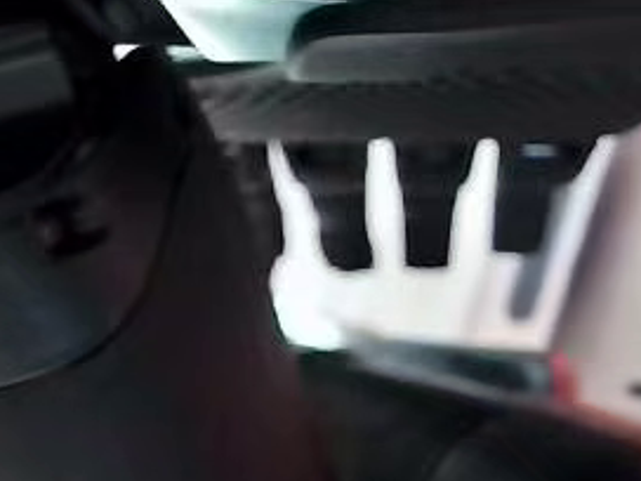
Query: Has point (130,338) got more than 2 inches of space between it and the camera?
Result: yes
Query: In this picture, how far from the camera is point (399,88)?
Result: 3.4 inches
Query: I'm checking: point (114,234) further than 1 inch from the camera?
Result: yes
Query: What depth would a depth sensor at the camera report for point (632,468)?
Result: 2.9 inches
Query: Tell me how far into the scene point (545,104) sits, measured from the camera.
Result: 3.4 inches
Query: Give me the depth of point (180,161).
Result: 2.6 inches
Query: From the camera, how far is point (411,36)?
Result: 2.7 inches
